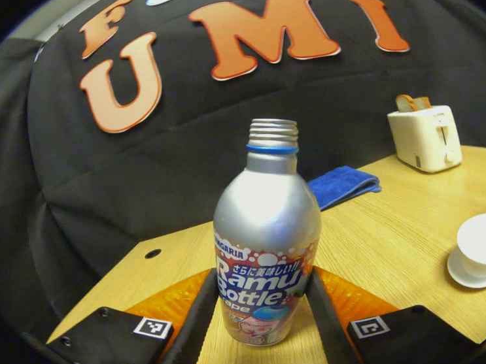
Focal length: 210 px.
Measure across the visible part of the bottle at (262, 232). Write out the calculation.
Real size ≈ 5.3 cm
Opposite edges: (214, 232), (319, 232)
Size in the image = 319 - 214 = 105 px
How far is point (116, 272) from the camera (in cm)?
40.9
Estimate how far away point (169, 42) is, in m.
0.38
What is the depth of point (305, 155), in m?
0.53
